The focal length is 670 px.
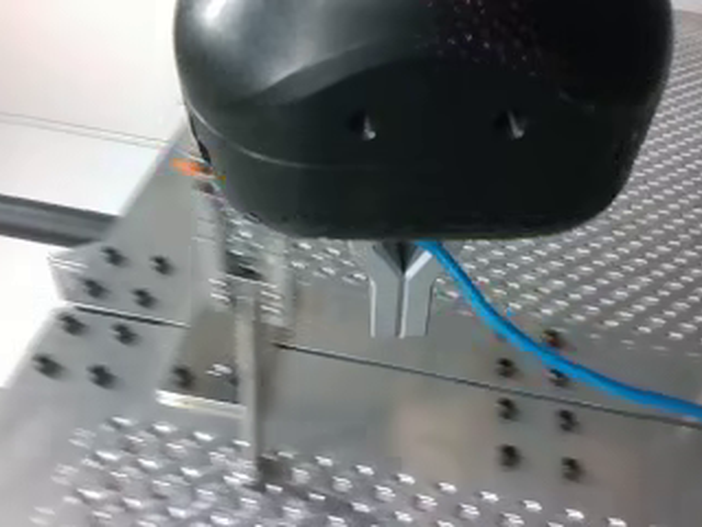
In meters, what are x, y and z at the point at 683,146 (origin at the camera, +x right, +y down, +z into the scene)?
(0.302, -0.107, 0.614)

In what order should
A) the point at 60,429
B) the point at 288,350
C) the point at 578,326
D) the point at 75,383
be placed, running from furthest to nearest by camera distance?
the point at 578,326, the point at 288,350, the point at 75,383, the point at 60,429

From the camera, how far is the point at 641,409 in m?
0.370

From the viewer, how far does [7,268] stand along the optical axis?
138.1 centimetres

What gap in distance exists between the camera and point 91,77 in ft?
5.441

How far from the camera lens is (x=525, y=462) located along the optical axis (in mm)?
336

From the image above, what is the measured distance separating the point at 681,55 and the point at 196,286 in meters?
0.663

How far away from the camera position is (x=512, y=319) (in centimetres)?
41.5

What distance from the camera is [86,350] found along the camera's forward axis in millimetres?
361

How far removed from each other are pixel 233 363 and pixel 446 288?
0.490 ft

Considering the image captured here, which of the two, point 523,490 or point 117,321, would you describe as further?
point 117,321

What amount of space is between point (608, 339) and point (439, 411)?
128mm

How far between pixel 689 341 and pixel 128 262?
35.3 cm

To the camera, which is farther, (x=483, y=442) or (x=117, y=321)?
(x=117, y=321)

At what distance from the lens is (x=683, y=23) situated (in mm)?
876

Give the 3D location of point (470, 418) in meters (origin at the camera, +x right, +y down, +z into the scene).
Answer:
(0.063, 0.082, 0.353)

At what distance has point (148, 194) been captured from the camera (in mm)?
471
